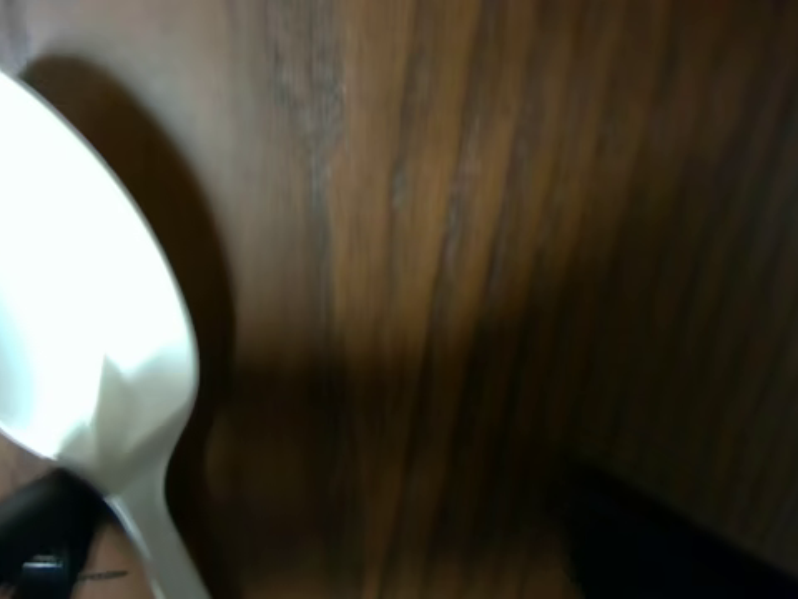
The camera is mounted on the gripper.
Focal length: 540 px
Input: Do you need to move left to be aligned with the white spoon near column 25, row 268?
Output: Yes
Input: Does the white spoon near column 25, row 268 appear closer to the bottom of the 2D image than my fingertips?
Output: No
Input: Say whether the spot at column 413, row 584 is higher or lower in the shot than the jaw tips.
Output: Lower
